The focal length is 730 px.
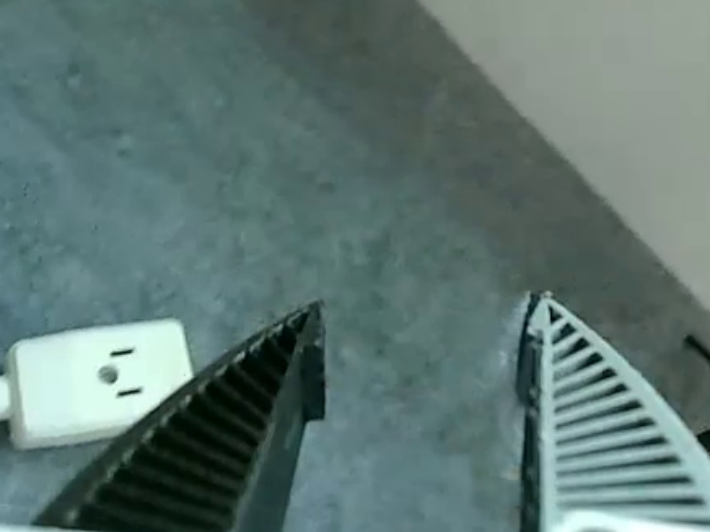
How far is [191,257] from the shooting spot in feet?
0.877

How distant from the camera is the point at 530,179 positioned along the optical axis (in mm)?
391

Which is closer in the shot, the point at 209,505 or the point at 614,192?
the point at 209,505

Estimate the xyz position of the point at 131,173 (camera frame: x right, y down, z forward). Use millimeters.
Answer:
(-82, -34, 271)

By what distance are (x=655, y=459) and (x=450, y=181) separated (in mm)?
277

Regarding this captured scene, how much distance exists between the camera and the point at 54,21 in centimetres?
28.5

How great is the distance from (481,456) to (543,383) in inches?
7.81

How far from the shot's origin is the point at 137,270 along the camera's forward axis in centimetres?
25.5

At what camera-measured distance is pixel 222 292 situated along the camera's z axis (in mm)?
267

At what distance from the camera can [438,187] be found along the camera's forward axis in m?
0.352

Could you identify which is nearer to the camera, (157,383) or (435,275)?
(157,383)

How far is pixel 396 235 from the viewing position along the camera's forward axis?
0.323 m

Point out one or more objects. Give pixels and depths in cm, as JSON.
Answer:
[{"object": "pale wall", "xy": [694, 25], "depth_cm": 34.6}]

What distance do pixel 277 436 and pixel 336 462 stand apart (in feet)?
0.526

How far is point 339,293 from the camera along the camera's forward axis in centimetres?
29.3

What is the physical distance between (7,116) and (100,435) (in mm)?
120

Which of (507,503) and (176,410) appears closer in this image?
(176,410)

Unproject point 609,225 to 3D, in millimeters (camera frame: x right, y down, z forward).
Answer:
(142, -23, 408)
